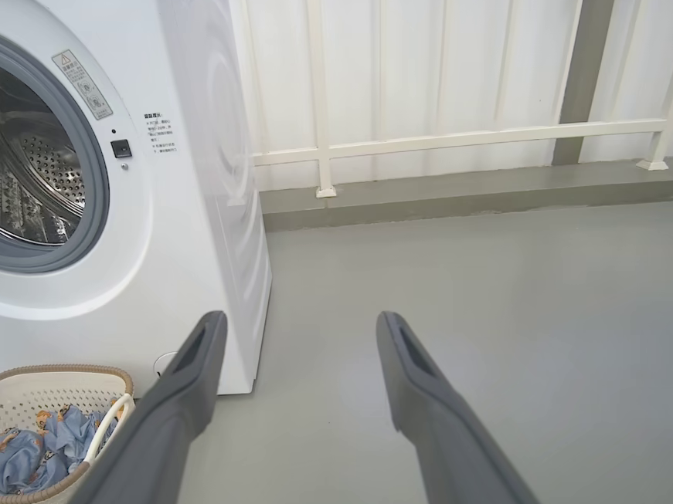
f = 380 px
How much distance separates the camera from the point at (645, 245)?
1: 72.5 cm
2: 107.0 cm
2

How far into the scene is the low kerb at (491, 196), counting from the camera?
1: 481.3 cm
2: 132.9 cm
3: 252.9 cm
2

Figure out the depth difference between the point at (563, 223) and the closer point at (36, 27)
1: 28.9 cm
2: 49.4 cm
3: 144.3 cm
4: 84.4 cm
4

